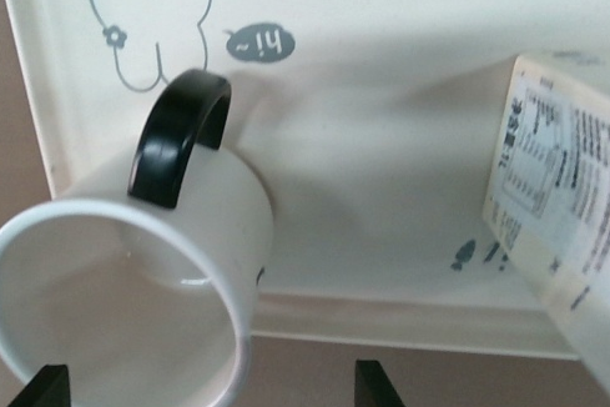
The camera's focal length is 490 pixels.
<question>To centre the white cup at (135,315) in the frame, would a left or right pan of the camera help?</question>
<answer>left</answer>
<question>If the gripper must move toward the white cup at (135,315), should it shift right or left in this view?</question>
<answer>left</answer>
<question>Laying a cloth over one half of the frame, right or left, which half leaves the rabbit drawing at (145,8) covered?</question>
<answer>left</answer>
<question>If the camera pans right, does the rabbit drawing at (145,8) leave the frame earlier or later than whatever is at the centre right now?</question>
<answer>earlier</answer>
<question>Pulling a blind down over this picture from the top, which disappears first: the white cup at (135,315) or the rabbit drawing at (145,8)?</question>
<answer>the rabbit drawing</answer>
